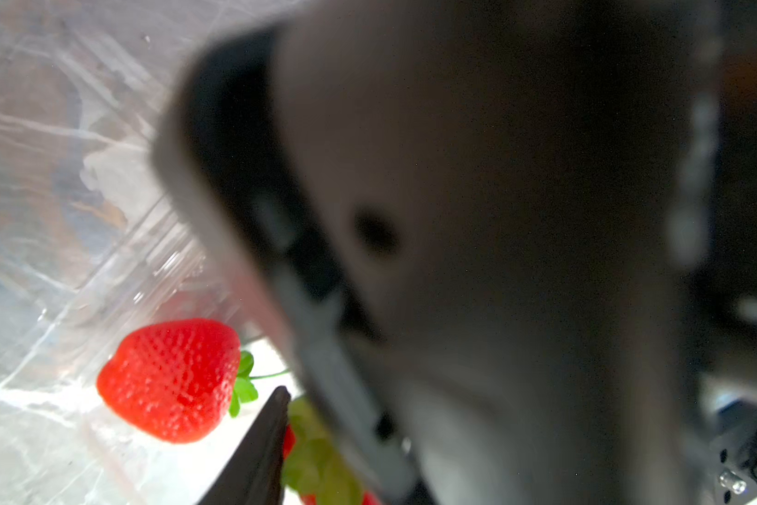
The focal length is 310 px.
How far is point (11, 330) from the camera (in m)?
0.12
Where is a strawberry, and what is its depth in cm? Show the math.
Position in the image: (164, 383)
Edge pixels: (120, 345), (231, 402)
Span in pixels = sqrt((231 - 120)^2 + (402 - 345)^2) = 125 px
Actual span ≈ 4.1 cm
Distance = focal length * actual span / span in pixels = 310 * 4.1 / 125 = 10.2 cm
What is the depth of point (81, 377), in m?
0.13
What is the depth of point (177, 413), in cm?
10.1
